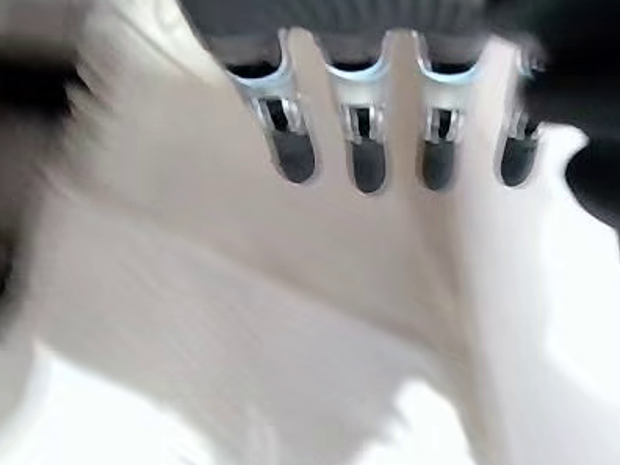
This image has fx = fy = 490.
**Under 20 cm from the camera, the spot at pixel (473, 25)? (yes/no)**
Yes

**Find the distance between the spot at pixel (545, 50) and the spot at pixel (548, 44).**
~0.1 cm

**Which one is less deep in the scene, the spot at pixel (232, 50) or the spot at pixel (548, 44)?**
The spot at pixel (548, 44)

